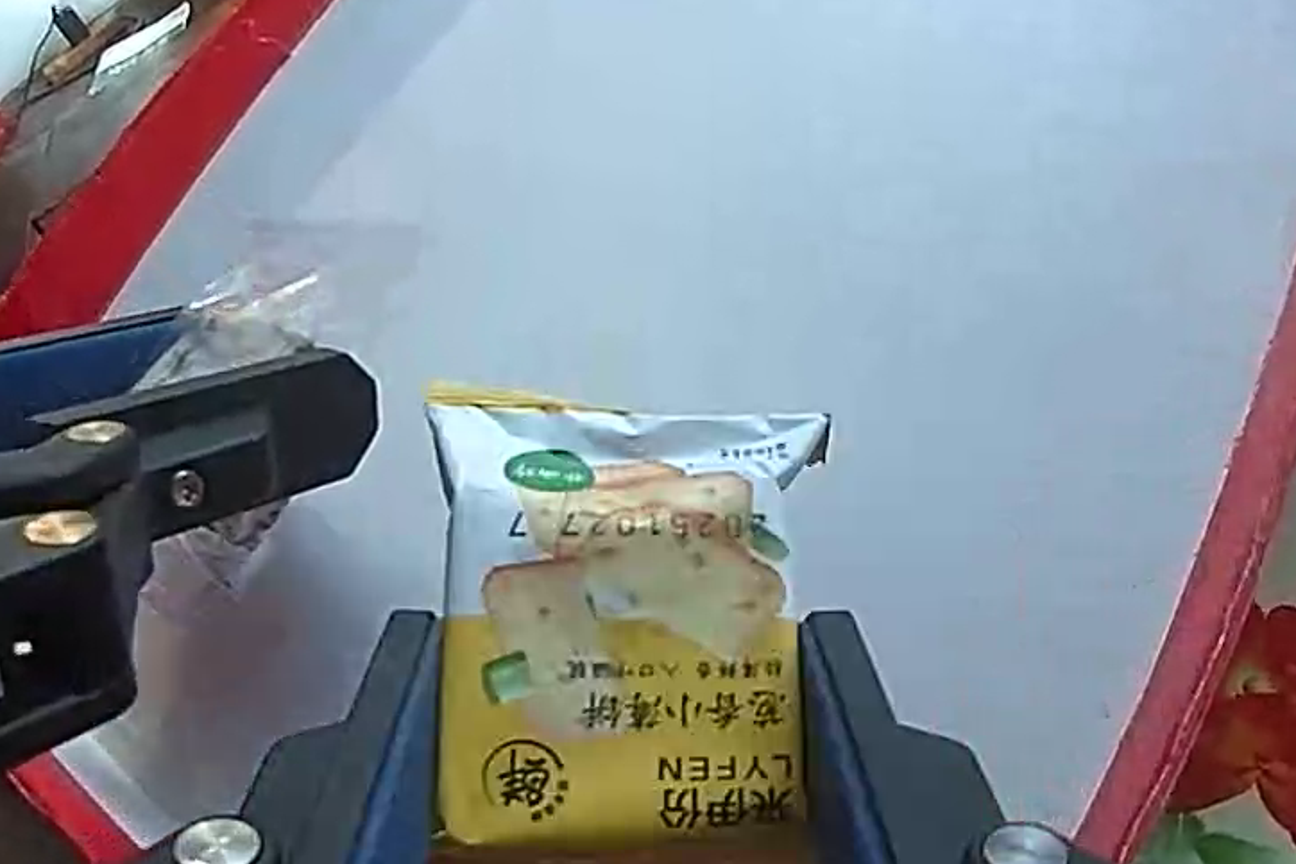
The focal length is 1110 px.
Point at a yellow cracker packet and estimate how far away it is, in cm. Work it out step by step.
Location: (620, 703)
Endpoints: (446, 616), (795, 636)
Apparent size = sqrt((795 - 446)^2 + (636 - 616)^2) = 350 px
True size: about 3.8 cm
Distance from the camera = focal length * true size / apparent size = 1110 * 3.8 / 350 = 12.1 cm
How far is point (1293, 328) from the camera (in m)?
0.118
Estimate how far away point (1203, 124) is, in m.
0.152
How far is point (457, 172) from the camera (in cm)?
20.3
